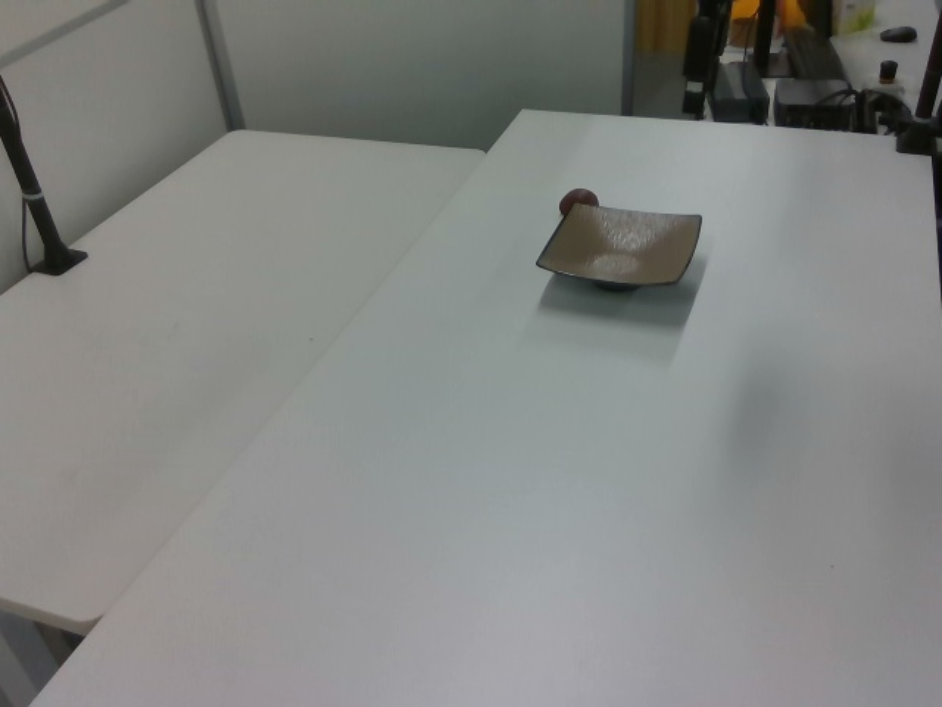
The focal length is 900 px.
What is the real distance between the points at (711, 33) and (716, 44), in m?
0.041
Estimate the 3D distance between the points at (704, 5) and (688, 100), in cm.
9.8
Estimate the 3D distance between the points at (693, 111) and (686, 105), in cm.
1.1
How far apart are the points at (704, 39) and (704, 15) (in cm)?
3.6
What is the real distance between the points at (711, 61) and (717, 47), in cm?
1.5
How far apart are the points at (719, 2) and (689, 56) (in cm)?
6.3
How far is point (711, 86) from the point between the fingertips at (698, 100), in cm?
4.5
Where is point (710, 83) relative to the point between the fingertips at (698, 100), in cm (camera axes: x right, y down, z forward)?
2.1, -2.9, 2.7
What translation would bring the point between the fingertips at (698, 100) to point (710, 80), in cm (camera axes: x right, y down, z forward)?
2.0, -3.2, 2.6
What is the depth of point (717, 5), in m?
0.941
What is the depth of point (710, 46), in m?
0.932
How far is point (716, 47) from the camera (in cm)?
96.4
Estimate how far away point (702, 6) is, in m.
0.946
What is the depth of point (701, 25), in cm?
92.8
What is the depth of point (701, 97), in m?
0.983
